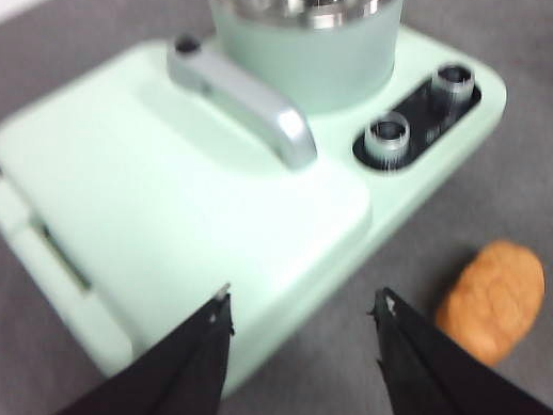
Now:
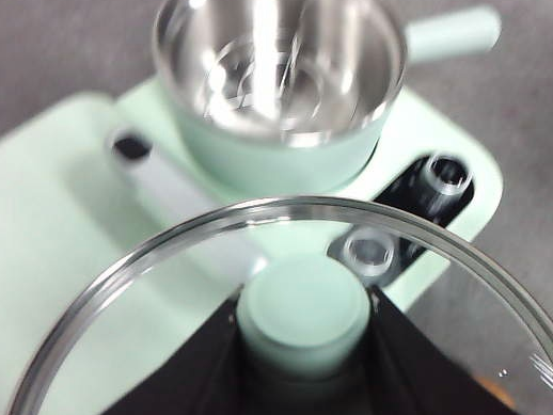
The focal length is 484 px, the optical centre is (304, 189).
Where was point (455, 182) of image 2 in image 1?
[460, 81]
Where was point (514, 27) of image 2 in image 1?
[513, 1]
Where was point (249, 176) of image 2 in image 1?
[282, 79]
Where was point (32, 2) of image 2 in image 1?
[108, 21]
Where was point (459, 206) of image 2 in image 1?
[468, 104]
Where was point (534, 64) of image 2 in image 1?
[535, 25]
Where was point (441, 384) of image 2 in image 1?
on the gripper
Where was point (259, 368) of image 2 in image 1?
moved
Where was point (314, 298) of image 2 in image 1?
out of view
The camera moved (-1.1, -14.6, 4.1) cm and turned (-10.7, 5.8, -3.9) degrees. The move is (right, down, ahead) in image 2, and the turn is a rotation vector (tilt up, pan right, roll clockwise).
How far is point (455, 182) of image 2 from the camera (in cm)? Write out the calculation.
In image 1: (460, 81)
Lens distortion: small
Without the rotation = (460, 81) rotated by (10.7, -5.8, 3.9) degrees = (425, -5)
Parallax in y = -5 - 182 = -187 px
Pixels from centre = -5 - 189 = -194 px
Depth = (focal length * move down - pixels from centre * move ahead) / parallax = (484 * (-14.6) - (-194) * 4.1) / (-187) = (-7066.4 - (-795.4)) / (-187) = -6271 / (-187) = 33.5 cm
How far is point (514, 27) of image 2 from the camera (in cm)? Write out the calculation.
In image 1: (513, 1)
Lens distortion: small
Without the rotation = (513, 1) rotated by (10.7, -5.8, 3.9) degrees = (489, -87)
Parallax in y = -87 - 27 = -114 px
Pixels from centre = -87 - 189 = -276 px
Depth = (focal length * move down - pixels from centre * move ahead) / parallax = (484 * (-14.6) - (-276) * 4.1) / (-114) = (-7066.4 - (-1131.6)) / (-114) = -5934.8 / (-114) = 52.1 cm
